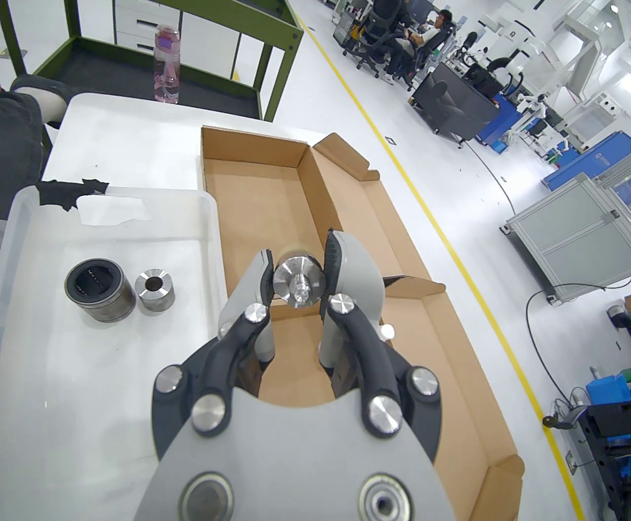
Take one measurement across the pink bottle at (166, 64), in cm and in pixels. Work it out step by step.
Real size ≈ 7.8 cm
Edges: (153, 64), (180, 64)
Apparent size = 180 − 153 = 27 px
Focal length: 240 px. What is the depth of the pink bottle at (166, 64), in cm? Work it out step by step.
Depth = focal length × real size ÷ apparent size = 240 × 7.8 ÷ 27 = 69.3 cm
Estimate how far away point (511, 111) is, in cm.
356.2
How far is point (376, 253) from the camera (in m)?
0.476
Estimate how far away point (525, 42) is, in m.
2.559
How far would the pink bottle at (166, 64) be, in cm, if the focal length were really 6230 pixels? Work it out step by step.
Depth = focal length × real size ÷ apparent size = 6230 × 7.8 ÷ 27 = 1799.8 cm
